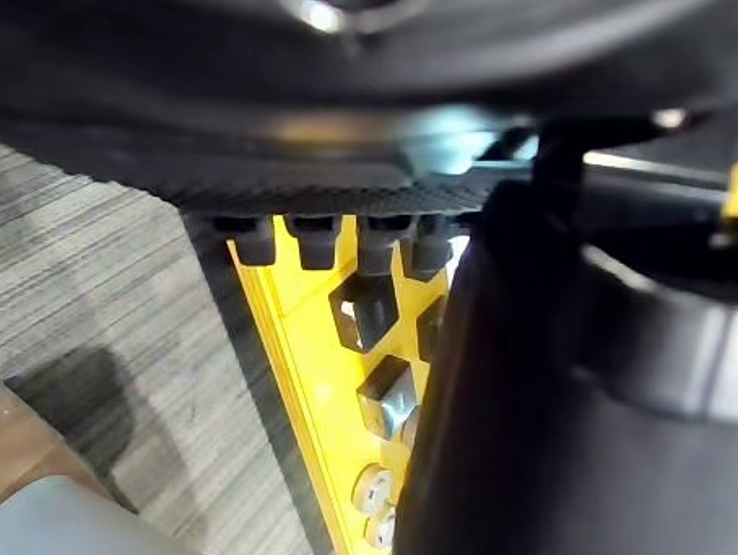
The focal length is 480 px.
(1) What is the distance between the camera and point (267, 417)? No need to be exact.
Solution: 44 inches
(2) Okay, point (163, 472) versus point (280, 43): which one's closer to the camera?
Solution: point (280, 43)
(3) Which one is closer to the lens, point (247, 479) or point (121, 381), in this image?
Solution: point (121, 381)
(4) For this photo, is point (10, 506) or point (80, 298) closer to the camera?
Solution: point (10, 506)
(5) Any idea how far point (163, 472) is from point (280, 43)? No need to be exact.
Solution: 40 inches
